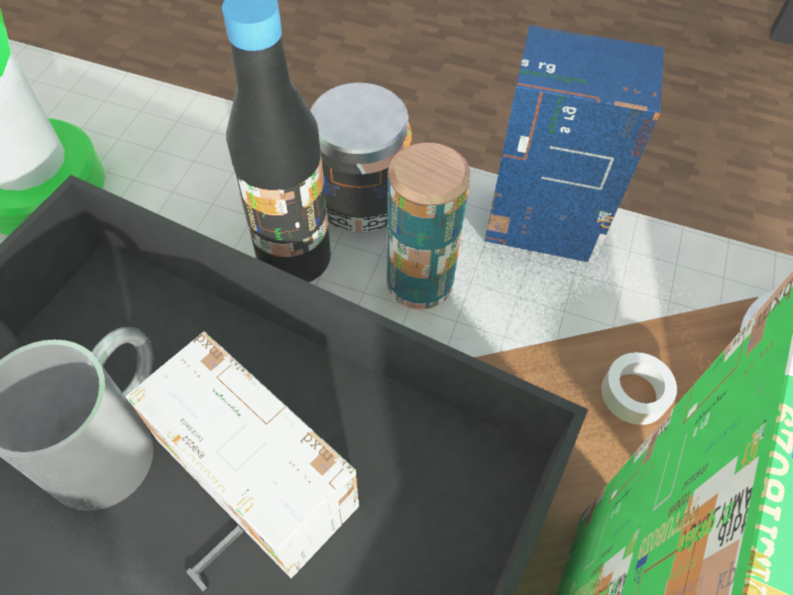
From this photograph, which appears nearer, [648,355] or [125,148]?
[648,355]

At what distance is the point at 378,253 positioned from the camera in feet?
1.911

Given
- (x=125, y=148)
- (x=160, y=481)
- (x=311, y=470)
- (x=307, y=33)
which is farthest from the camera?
(x=307, y=33)

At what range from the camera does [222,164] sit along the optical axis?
0.631 metres

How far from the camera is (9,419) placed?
428mm

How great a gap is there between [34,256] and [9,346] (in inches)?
2.83

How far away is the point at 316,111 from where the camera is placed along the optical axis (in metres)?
0.532

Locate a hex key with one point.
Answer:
(209, 558)

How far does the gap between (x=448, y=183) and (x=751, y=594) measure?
318 millimetres

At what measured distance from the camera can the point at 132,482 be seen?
463 millimetres

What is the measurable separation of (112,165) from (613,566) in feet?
1.717

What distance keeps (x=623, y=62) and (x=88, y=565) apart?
1.542ft

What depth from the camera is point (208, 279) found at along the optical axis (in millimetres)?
536

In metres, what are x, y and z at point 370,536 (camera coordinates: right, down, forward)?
(-0.017, 0.154, 0.459)

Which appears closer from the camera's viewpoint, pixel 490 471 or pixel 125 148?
pixel 490 471

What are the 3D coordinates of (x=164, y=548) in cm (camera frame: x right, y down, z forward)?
(-14.8, 16.0, 45.2)

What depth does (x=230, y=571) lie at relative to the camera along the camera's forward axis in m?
0.446

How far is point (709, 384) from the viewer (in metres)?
0.278
